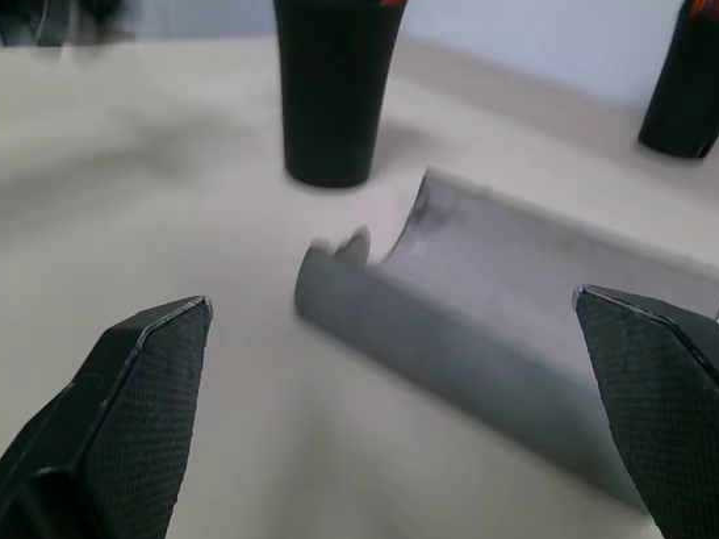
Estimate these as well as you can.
| lens-to-surface at (648,325) distance | 79 mm. |
| real distance the surface at (656,329) to the surface at (469,326) | 107 mm. |
| depth to the surface at (329,396) | 193 mm. |
| distance camera to the surface at (161,354) | 76 mm. |
| the surface at (359,359) camera range | 211 mm. |
| the surface at (469,326) vs the surface at (656,329) farther | The surface at (469,326). |
